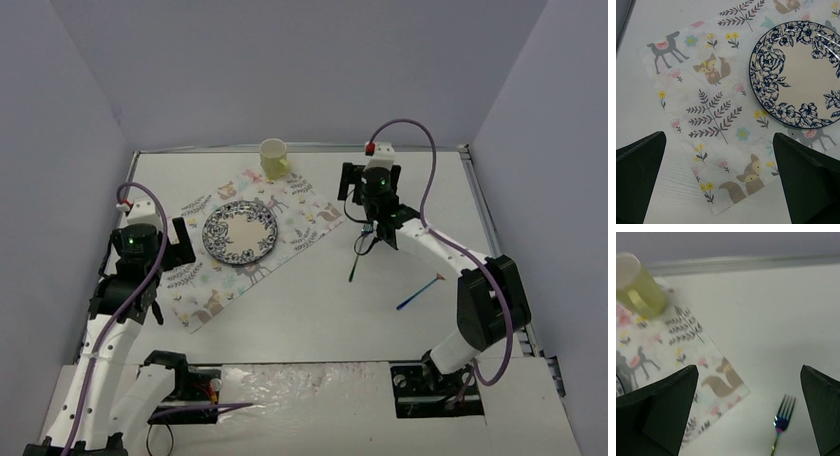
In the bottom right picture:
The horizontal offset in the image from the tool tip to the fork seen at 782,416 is 5.5 cm to the right.
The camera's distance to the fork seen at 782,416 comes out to 29.5 cm.
